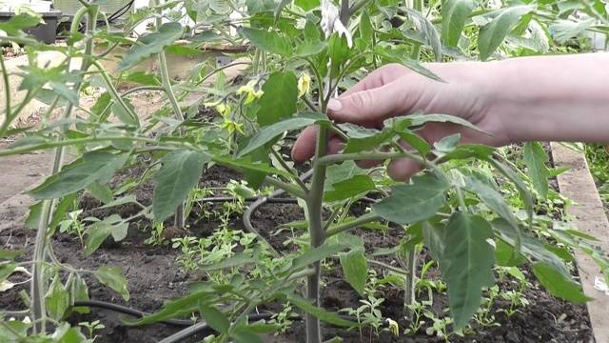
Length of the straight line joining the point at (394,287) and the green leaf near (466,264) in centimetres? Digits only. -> 64.1
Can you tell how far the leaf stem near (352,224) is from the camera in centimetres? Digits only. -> 96.3
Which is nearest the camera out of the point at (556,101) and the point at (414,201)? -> point at (414,201)
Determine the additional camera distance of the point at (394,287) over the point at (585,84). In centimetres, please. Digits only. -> 36.9
